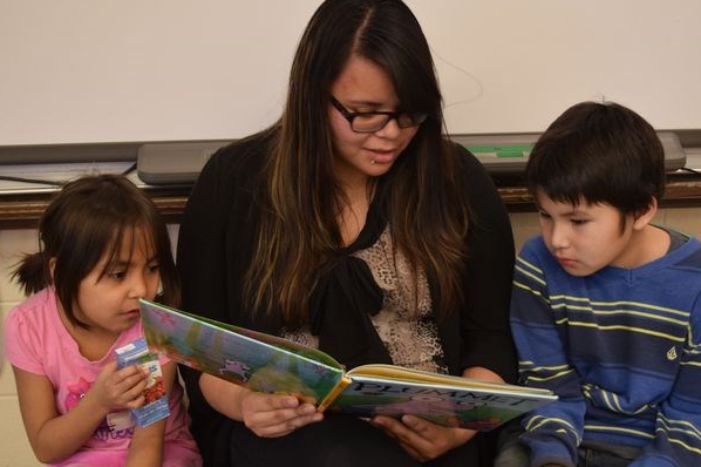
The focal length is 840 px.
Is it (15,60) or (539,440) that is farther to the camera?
(15,60)

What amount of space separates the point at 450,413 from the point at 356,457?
14 centimetres

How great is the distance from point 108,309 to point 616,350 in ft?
2.58

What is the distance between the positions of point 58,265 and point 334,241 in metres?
0.43

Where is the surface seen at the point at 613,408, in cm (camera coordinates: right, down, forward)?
(41, 28, 132)

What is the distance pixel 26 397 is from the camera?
1317 mm

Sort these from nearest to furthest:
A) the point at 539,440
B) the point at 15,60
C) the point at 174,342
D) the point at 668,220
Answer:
1. the point at 174,342
2. the point at 539,440
3. the point at 15,60
4. the point at 668,220

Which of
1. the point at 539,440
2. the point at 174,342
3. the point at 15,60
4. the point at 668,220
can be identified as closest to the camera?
the point at 174,342

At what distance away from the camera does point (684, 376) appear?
127 cm

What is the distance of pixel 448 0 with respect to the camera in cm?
165

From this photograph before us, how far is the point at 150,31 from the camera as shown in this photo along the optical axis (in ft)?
5.20

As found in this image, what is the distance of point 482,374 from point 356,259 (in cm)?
29

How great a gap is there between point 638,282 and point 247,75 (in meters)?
0.82

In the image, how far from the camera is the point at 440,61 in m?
1.68

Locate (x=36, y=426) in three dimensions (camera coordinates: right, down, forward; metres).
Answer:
(-0.50, 0.30, 1.31)

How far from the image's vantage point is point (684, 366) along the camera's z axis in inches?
50.2

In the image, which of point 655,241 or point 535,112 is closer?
point 655,241

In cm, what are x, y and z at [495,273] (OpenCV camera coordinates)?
(25, 7, 143)

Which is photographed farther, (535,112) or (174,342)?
(535,112)

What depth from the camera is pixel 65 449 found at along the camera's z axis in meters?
1.29

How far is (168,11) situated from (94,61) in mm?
169

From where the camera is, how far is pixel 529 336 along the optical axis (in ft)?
4.52

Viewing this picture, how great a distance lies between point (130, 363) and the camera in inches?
47.5
